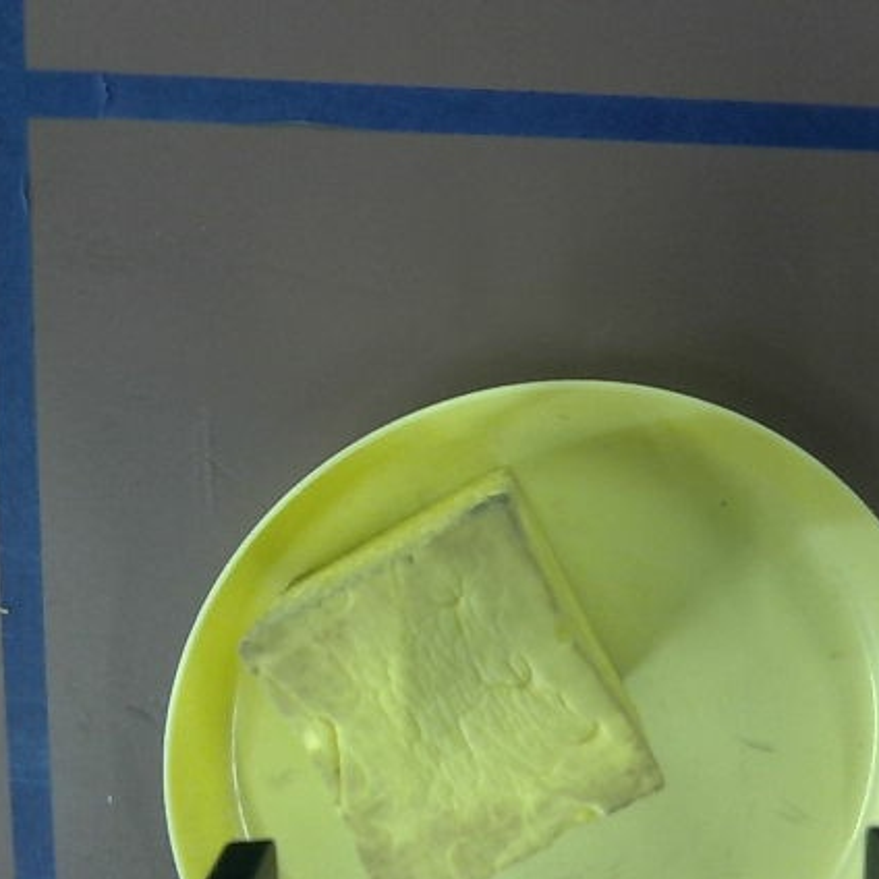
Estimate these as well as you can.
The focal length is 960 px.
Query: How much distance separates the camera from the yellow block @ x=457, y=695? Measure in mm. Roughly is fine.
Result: 175 mm
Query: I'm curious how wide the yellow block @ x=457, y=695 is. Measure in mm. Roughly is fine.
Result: 55 mm
